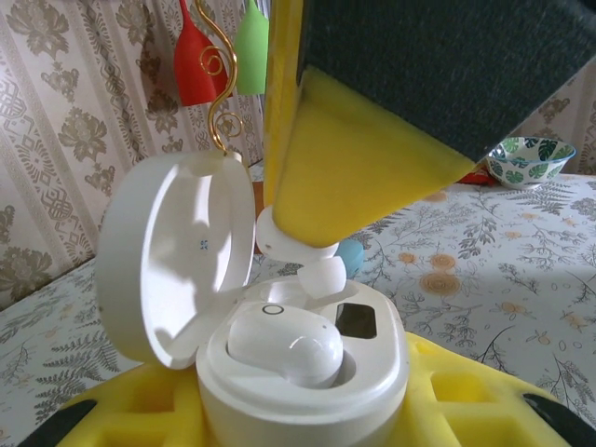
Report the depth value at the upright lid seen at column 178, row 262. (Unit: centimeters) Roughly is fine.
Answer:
8 cm.
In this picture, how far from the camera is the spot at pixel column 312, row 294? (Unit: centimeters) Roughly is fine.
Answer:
9 cm.
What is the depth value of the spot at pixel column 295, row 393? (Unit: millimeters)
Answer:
54 mm.
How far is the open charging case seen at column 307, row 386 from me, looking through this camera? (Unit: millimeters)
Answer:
57 mm.
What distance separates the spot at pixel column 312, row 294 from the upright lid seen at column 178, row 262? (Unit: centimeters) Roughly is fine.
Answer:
3 cm.
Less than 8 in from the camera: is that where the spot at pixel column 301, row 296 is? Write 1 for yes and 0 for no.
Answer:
1
